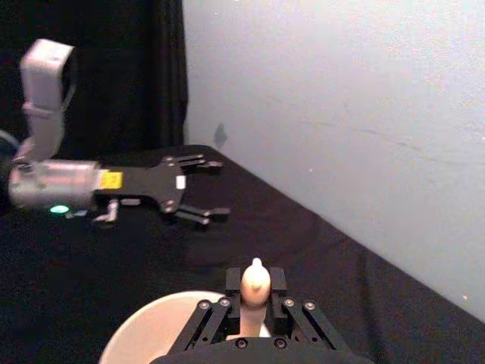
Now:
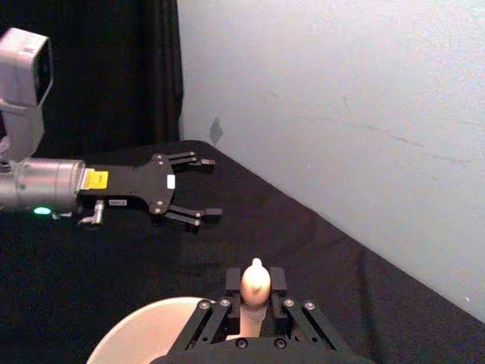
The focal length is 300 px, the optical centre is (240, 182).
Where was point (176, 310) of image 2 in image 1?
[186, 305]
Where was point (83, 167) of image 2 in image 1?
[99, 168]
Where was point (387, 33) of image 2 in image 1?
[386, 42]
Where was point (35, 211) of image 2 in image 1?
[51, 209]
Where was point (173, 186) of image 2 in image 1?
[182, 187]
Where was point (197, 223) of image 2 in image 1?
[205, 222]
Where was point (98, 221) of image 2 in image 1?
[112, 219]
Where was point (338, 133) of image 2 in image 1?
[339, 137]
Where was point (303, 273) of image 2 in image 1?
[306, 272]
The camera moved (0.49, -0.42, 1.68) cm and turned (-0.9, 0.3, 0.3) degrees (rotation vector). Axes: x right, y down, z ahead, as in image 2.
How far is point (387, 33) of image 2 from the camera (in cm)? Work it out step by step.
Match in image 1: (386, 42)
Lens distortion: small
With the camera's turn undone = (386, 42) rotated by (0.9, -0.3, -0.3) degrees = (384, 36)
Shift in x = 384 − 387 = -3 px, too small to triangulate
Depth by eye ≈ 37.8 cm
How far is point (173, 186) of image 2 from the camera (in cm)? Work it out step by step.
Match in image 1: (182, 187)
Lens distortion: small
With the camera's turn undone = (182, 187) rotated by (0.9, -0.3, -0.3) degrees = (180, 183)
Shift in x = 180 − 173 = 7 px, too small to triangulate
Depth by eye ≈ 33.1 cm
